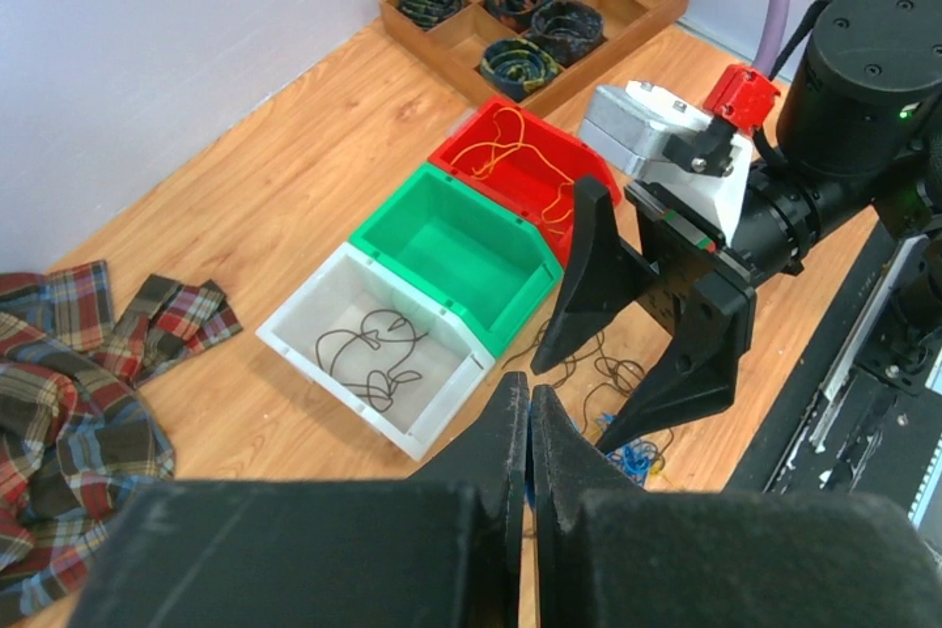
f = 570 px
Measure the width of the white plastic bin from the image. (in meters) Tell me briefly.
Around 0.117 meters across.
Work out how long the white plastic bin is. (in meters) Tell me briefly.
Roughly 0.184 meters at its longest.
Depth reading at the wooden tray? (in meters) Answer in a sentence.
I'd estimate 0.738 meters.
What depth would a depth sensor at the camera report for the white plastic bin? (in meters) Answer in a sentence.
It's roughly 0.578 meters from the lens.
